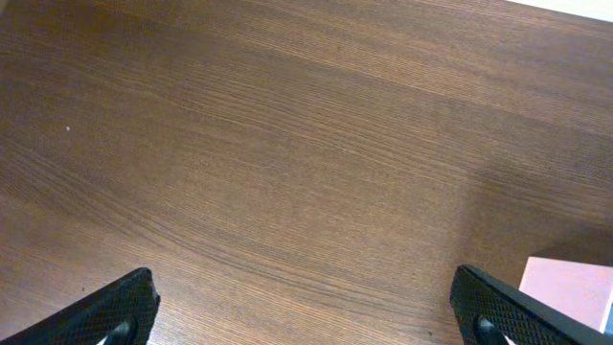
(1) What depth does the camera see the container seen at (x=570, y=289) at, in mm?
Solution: 266 millimetres
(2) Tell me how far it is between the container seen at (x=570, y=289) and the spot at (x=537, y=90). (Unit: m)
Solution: 0.236 metres
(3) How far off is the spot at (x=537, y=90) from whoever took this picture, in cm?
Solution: 37.6 centimetres
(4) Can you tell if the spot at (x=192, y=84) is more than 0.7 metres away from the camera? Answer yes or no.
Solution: no
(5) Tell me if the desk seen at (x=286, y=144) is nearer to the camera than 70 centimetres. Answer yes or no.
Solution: yes
